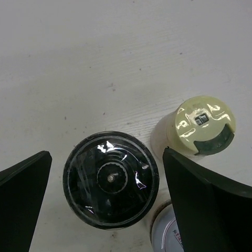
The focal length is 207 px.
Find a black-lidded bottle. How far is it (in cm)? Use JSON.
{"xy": [111, 186], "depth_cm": 13.1}
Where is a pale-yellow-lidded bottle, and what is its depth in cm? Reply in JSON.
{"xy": [201, 126], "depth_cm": 15.9}
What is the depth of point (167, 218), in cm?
16.1
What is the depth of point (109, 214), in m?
0.13
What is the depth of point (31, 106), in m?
0.29
